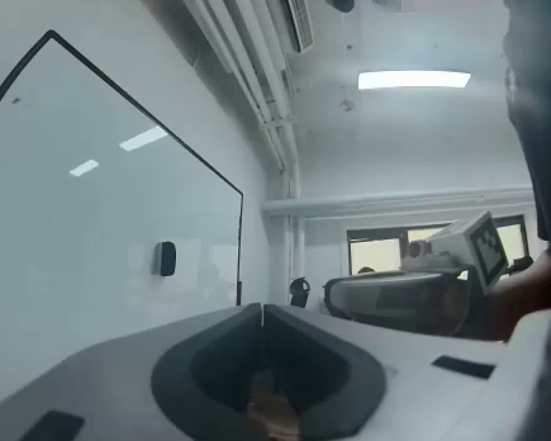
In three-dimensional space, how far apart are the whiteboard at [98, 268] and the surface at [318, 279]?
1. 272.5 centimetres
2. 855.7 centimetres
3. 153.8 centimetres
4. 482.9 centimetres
1
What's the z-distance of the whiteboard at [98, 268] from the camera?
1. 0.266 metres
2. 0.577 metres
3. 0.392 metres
3
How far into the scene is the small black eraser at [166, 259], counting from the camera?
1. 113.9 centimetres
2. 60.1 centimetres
2
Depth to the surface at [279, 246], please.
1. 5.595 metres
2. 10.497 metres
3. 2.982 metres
3
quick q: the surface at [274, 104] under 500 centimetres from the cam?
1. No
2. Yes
2
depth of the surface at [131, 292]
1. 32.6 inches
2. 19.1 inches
2
